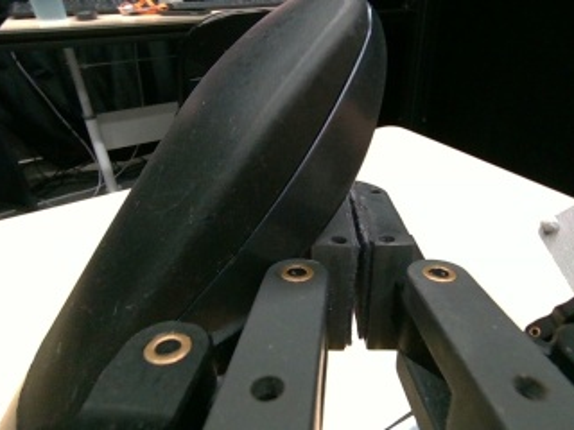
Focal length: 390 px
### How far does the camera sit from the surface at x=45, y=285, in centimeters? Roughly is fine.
I'd estimate 34 cm.

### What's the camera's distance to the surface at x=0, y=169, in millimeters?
Somewhere near 1416 mm.

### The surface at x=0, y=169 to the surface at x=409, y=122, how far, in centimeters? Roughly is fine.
Around 145 cm, point to point.

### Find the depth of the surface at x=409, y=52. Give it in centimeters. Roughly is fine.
It's roughly 129 cm from the lens.

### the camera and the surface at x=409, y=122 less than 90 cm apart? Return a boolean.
false

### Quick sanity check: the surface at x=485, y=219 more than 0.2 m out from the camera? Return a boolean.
true

